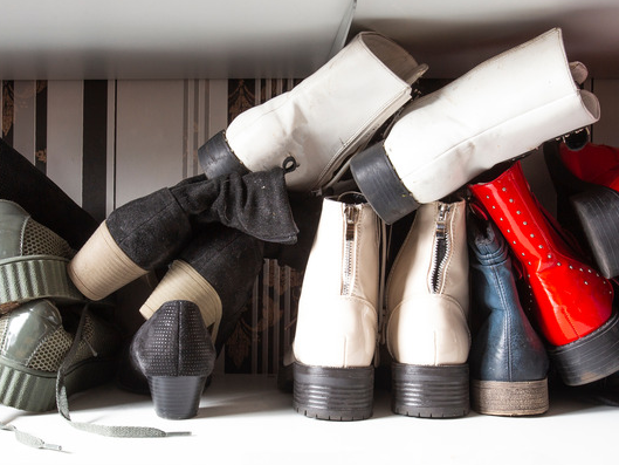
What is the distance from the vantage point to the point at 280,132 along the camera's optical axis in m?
0.87

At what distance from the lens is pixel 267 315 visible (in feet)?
3.87

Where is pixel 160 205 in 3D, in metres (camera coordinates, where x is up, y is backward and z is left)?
(0.04, -0.84, 0.20)

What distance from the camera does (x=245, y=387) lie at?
1012mm

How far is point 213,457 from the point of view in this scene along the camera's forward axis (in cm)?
67

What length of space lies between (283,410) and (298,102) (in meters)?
0.42

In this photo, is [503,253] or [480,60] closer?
[503,253]

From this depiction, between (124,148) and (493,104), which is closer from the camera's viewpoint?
(493,104)

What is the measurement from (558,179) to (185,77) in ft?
2.22

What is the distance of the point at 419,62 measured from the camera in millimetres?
1029

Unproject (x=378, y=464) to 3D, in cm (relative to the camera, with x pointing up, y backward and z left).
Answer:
(-24, -66, -7)

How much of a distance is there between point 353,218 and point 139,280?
1.50 feet

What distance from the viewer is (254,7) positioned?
818 mm

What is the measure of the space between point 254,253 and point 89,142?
18.5 inches

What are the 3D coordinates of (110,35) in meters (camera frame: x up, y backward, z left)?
(0.29, -0.93, 0.30)

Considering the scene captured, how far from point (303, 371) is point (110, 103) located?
663mm

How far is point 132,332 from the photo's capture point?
1131 mm

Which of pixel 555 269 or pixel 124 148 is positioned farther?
pixel 124 148

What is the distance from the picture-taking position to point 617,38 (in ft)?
3.09

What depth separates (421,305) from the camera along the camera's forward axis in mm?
844

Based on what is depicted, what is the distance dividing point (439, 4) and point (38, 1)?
511 mm
